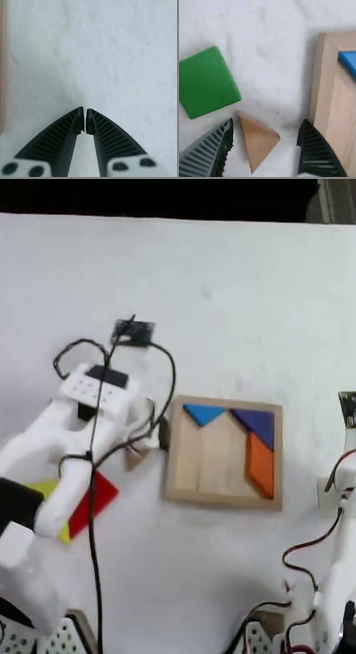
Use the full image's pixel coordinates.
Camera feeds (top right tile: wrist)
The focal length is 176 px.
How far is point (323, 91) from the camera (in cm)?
11.0
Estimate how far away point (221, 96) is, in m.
0.11
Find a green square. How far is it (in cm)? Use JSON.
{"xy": [201, 81], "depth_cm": 10.4}
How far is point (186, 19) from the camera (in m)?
0.10
